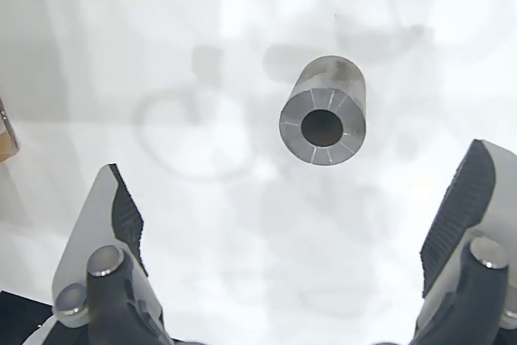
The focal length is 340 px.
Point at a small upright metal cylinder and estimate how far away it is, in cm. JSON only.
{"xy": [320, 120], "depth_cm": 15.6}
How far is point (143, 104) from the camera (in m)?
0.221
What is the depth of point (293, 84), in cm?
19.6
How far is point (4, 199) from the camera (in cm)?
29.5
